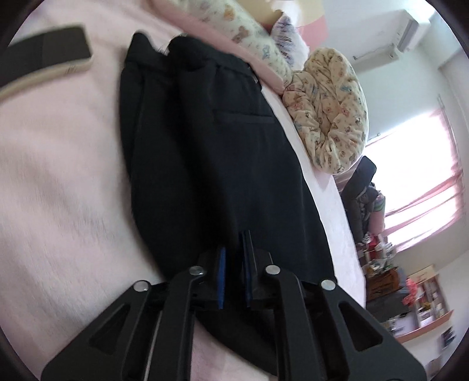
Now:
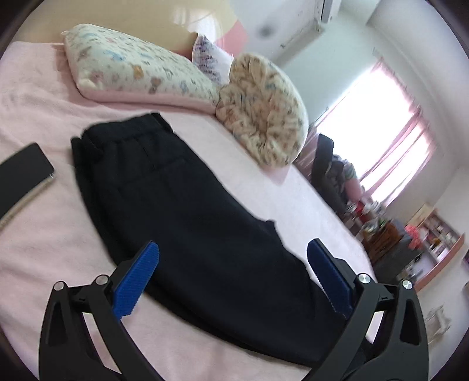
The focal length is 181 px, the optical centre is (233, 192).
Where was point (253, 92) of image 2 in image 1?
[326, 88]
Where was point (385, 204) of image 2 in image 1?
[397, 250]
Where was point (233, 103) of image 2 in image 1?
[303, 91]
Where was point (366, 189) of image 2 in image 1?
[386, 227]
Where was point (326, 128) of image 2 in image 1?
[372, 152]
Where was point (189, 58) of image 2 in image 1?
[268, 32]
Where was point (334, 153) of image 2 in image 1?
[372, 180]
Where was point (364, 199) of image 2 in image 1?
[380, 236]
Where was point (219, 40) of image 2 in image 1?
[298, 28]
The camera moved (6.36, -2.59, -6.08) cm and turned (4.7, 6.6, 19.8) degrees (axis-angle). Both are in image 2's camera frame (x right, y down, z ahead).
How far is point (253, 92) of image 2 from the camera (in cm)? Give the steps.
Same point in image 1: (326, 88)
Lens distortion: too large to triangulate
Depth ≈ 68.5 cm
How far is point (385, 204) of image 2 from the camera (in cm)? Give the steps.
Same point in image 1: (397, 250)
Lens distortion: too large to triangulate
Depth ≈ 213.6 cm
